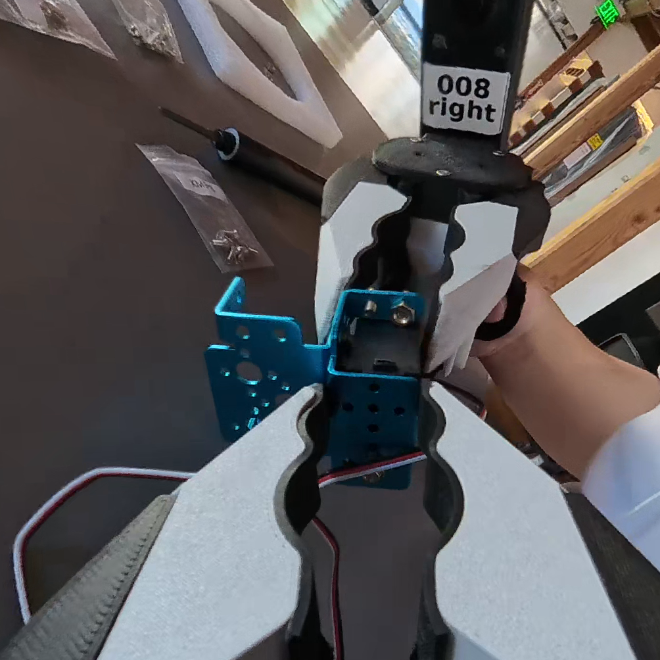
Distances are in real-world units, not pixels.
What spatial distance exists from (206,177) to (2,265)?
0.429 ft

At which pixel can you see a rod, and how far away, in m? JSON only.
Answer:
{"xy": [252, 154], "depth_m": 0.308}

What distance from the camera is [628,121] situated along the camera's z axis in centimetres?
465.3

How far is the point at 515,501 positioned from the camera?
0.085 m

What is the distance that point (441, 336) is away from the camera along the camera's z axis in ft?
0.558

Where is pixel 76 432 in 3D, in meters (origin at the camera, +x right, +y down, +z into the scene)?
(-0.067, 0.030, 0.147)

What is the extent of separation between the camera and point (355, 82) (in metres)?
5.249

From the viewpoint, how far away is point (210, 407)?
0.187m

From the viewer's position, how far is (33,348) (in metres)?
0.156

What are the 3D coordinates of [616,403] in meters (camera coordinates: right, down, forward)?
(0.182, 0.049, 0.314)

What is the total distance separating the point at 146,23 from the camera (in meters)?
0.320

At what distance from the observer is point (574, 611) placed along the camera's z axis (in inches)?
2.50

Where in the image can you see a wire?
(67, 494)
